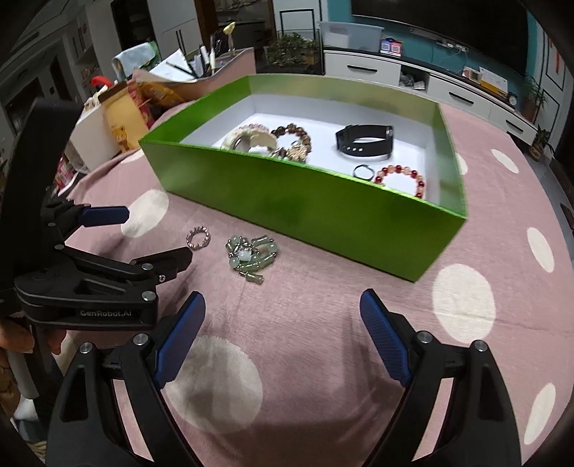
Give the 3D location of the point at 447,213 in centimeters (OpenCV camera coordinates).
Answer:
(8.1, -1.0, 8.7)

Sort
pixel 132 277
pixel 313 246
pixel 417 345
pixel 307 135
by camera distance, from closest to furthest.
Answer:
pixel 417 345
pixel 132 277
pixel 313 246
pixel 307 135

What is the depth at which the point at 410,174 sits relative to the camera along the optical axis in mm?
208

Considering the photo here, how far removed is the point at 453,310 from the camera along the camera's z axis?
0.405ft

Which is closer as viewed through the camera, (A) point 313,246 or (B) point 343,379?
(B) point 343,379

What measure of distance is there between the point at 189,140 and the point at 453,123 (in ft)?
1.561

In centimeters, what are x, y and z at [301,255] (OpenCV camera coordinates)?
(1.4, 1.7, 16.8)

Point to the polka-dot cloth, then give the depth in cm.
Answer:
(466, 298), 12.6 cm

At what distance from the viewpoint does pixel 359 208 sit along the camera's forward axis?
0.117 meters

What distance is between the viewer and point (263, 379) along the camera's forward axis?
0.381 feet

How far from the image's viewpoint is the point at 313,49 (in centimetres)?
138.8

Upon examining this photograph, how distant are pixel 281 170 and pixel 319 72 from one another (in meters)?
2.016

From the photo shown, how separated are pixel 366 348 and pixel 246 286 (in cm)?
9.5

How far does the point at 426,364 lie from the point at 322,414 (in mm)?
82

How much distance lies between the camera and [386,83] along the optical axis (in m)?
1.292

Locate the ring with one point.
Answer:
(198, 238)

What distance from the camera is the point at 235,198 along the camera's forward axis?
0.170 meters

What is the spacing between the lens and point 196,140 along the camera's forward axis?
9.86 inches

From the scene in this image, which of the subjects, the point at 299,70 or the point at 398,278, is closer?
the point at 398,278
